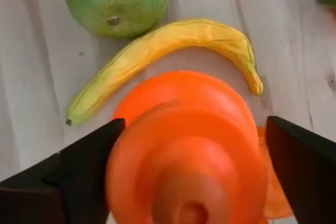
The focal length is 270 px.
Relative to my fingertips, how far to the side is the upright orange plastic bottle at 186,155? -> To be in line with the upright orange plastic bottle at 186,155, the fingertips should slide 0.8 centimetres to the left.
